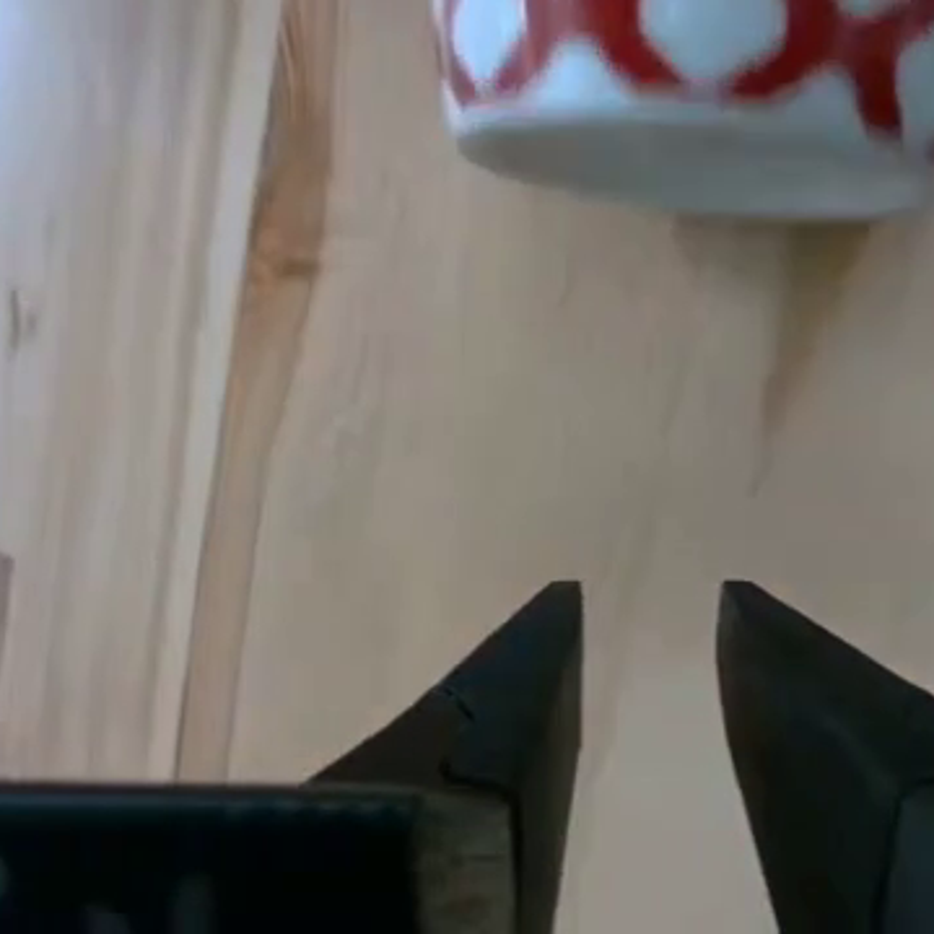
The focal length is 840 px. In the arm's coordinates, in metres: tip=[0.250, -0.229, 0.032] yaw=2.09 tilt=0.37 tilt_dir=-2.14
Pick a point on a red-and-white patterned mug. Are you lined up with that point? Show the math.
Red-and-white patterned mug: pixel (748, 107)
Spot straight below the gripper: (683, 574)
Gap right in the image: about 0.011 m
Gap up in the image: about 0.059 m
Image right, in the arm's axes = (cos(yaw), sin(yaw)) = (cos(2.09), sin(2.09)) = (-0.496, 0.868)
Image up, in the arm's axes = (-sin(yaw), cos(yaw)) = (-0.868, -0.496)
Move = gap right * image right + gap up * image up = 0.011 * (-0.496, 0.868) + 0.059 * (-0.868, -0.496) = (-0.057, -0.020) m
Target = tip + move = (0.250, -0.229) + (-0.057, -0.020) = (0.193, -0.249) m
Length of the move = sqrt((-0.057)^2 + (-0.020)^2) = 0.060 m
Lined up (within 0.02 m)? 0.060 >= 0.02, so no
